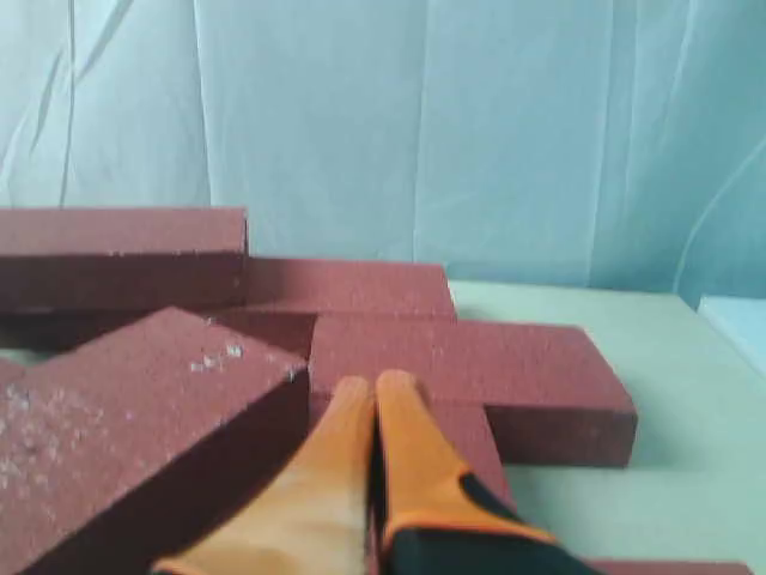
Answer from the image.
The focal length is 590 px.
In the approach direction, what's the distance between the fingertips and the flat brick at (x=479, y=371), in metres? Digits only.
0.274
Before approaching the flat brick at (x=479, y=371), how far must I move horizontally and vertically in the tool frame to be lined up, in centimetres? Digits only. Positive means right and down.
[7.5, 15.3]
